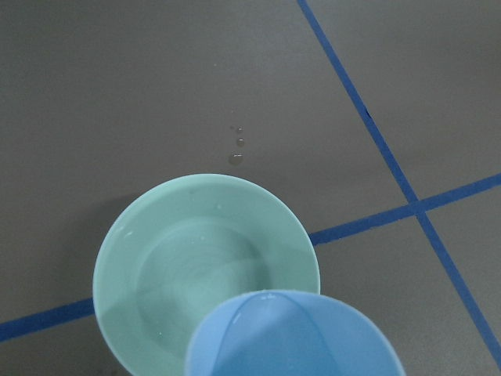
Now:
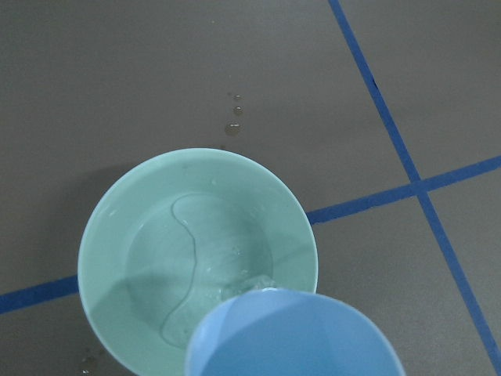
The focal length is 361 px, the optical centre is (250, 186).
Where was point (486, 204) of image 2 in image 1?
[484, 222]
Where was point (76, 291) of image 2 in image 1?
[91, 313]
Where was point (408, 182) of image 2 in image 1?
[406, 202]
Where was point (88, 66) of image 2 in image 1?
[103, 107]
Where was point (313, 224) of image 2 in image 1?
[315, 245]
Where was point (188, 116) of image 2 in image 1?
[194, 148]
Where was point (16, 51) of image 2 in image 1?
[39, 96]
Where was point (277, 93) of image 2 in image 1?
[276, 125]
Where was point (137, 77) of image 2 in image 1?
[147, 116]
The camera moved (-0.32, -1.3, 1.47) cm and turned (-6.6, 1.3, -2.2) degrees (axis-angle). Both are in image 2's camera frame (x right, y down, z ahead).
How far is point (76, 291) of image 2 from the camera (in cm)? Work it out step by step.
Match in image 1: (91, 313)
Lens distortion: small
Corrected for the turn = (91, 313) rotated by (6.6, -1.3, 2.2) degrees = (83, 263)
Disparity in y = 263 - 291 = -28 px
Pixels from centre = 263 - 186 = 77 px
Depth = (focal length * move down - pixels from centre * move ahead) / disparity = (361 * (-1.3) - 77 * 1.47) / (-28) = (-469.3 - 113.19) / (-28) = -582.49 / (-28) = 20.8 cm
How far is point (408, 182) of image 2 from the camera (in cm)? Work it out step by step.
Match in image 1: (406, 202)
Lens distortion: small
Corrected for the turn = (406, 202) rotated by (6.6, -1.3, 2.2) degrees = (397, 166)
Disparity in y = 166 - 182 = -16 px
Pixels from centre = 166 - 186 = -20 px
Depth = (focal length * move down - pixels from centre * move ahead) / disparity = (361 * (-1.3) - (-20) * 1.47) / (-16) = (-469.3 - (-29.4)) / (-16) = -439.9 / (-16) = 27.5 cm
